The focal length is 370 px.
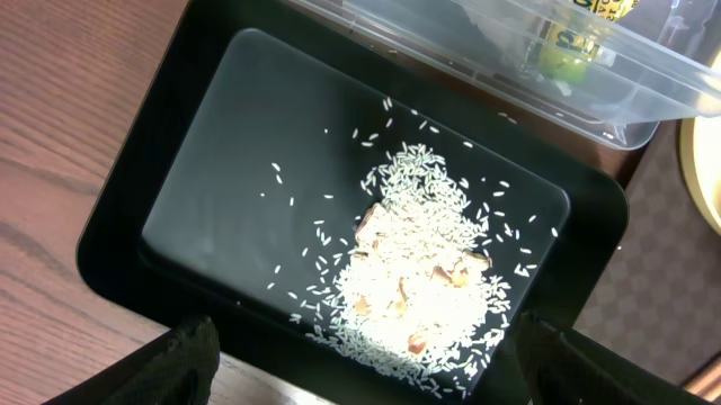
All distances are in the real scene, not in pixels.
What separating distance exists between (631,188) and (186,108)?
291 millimetres

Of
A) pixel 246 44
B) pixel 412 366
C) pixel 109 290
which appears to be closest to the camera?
pixel 109 290

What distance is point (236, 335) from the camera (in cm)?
22.0

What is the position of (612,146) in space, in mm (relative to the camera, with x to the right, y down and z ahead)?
(164, -37, 239)

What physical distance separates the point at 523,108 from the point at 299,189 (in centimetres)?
15.3

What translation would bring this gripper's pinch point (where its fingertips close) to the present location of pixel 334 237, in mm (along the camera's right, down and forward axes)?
(-18, -11, 142)

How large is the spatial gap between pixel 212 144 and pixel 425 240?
149mm

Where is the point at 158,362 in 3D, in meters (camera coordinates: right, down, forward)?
(-0.039, 0.031, 0.069)

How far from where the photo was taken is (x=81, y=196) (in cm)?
23.3

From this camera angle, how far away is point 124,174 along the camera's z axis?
20.3 cm

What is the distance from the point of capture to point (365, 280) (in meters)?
0.239

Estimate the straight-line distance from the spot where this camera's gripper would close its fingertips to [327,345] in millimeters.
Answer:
162

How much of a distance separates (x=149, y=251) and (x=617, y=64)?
274 mm

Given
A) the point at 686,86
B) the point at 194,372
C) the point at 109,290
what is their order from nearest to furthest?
the point at 194,372
the point at 686,86
the point at 109,290

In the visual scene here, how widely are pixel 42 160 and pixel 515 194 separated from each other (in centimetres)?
30.5

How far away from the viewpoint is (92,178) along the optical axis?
232 millimetres

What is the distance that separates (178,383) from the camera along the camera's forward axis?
77 mm

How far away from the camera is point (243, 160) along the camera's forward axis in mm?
232

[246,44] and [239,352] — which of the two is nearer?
[239,352]

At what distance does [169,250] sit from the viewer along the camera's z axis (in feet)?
0.773

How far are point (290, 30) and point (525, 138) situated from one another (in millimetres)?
152

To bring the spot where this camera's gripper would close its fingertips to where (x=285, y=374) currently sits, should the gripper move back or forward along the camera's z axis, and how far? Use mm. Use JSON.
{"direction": "forward", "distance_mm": 112}

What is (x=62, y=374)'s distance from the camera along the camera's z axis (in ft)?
0.793

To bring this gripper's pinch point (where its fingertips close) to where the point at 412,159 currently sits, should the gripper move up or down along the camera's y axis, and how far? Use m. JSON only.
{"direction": "up", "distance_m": 0.062}

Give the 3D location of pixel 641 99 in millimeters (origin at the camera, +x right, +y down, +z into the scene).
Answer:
(138, -52, 180)

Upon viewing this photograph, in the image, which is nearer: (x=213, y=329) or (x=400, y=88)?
(x=213, y=329)

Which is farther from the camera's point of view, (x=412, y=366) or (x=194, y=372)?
(x=412, y=366)
